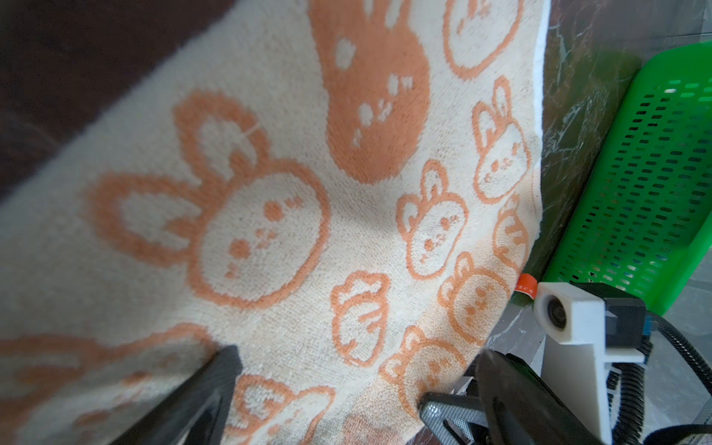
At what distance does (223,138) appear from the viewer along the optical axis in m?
0.071

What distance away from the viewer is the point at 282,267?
9.4 cm

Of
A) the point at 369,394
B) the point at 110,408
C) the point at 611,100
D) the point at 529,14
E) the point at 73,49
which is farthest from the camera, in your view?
the point at 611,100

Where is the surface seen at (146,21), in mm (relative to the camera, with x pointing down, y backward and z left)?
(-41, -55, 46)

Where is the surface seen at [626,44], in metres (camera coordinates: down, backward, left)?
(-0.147, -0.221, -0.241)

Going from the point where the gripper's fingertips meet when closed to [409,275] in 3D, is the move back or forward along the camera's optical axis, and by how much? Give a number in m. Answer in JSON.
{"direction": "forward", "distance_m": 0.040}

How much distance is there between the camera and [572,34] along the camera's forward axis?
162 mm

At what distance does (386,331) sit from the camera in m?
0.140

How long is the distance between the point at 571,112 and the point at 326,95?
0.227 meters

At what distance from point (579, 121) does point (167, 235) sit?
0.305m

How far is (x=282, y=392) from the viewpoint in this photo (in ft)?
0.368

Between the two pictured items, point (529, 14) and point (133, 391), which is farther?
point (529, 14)

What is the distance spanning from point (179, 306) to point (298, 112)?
69 millimetres

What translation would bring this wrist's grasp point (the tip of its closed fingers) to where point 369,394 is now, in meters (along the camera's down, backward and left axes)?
(0.047, -0.057, -0.010)

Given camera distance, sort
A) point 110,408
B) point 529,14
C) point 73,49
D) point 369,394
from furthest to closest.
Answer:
point 369,394
point 529,14
point 110,408
point 73,49

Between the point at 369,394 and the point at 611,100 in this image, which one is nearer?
the point at 369,394

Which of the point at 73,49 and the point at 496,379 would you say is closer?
the point at 73,49

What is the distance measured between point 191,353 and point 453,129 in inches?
5.22

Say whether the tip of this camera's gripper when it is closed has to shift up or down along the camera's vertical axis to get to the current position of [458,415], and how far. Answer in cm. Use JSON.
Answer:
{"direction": "down", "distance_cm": 6.3}

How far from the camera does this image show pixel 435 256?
140 mm

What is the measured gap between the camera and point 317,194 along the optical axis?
9.2 cm

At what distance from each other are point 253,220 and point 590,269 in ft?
1.182

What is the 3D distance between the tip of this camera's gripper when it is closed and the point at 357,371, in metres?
0.051

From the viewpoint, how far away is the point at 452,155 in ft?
0.390

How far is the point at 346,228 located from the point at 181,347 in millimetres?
69

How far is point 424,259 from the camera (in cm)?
13.6

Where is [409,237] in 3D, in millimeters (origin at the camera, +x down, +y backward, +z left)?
(7, -123, -27)
